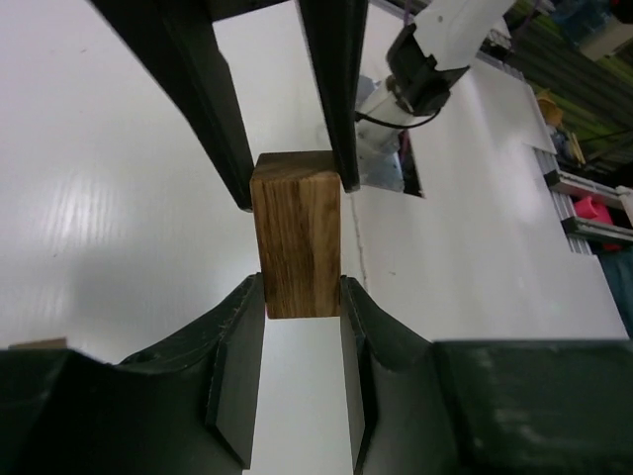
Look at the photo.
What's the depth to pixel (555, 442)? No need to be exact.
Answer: 3 centimeters
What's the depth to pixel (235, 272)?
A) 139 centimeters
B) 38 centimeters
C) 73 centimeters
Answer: B
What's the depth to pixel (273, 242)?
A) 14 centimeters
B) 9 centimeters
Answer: A
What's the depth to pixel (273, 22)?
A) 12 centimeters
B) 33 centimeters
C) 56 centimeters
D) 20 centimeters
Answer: C
